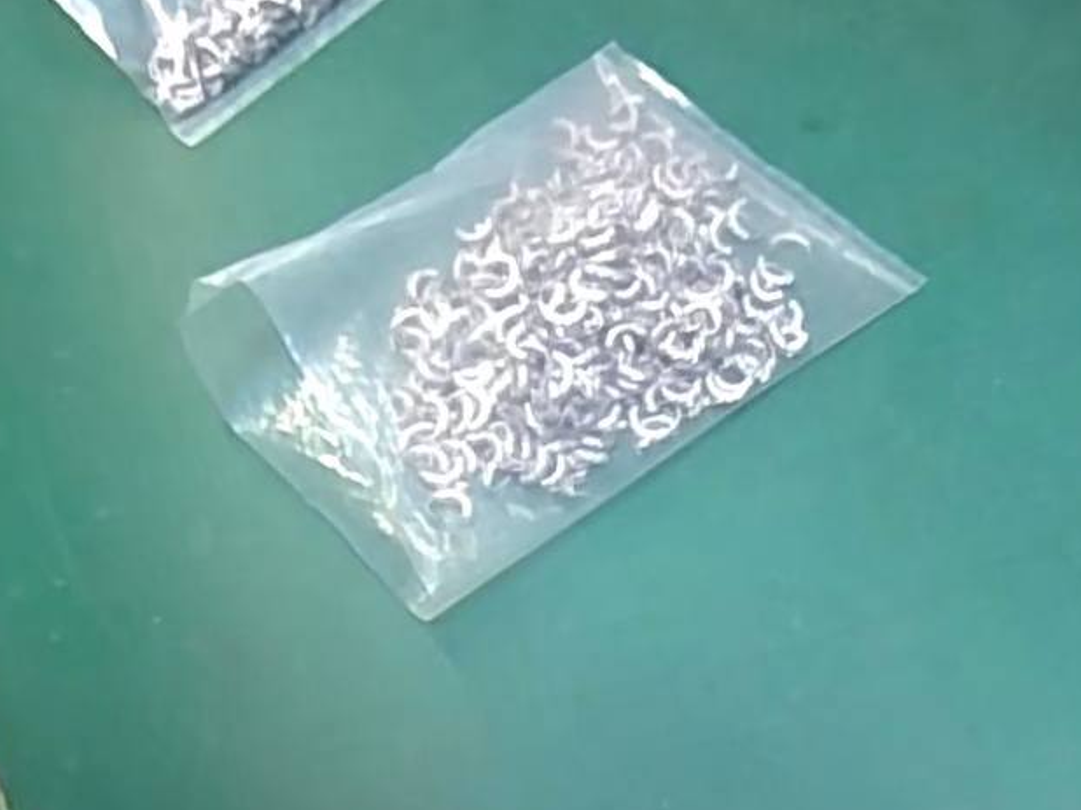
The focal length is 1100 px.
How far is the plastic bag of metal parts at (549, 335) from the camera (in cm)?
34.4
